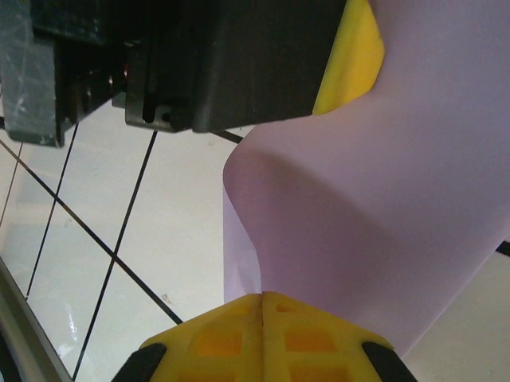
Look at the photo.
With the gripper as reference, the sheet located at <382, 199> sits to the right.
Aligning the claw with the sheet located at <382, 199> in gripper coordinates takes 4cm right and 2cm up.
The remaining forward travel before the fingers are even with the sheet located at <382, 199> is 3cm.
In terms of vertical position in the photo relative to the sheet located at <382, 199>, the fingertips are further down.
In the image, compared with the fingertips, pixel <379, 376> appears lower.
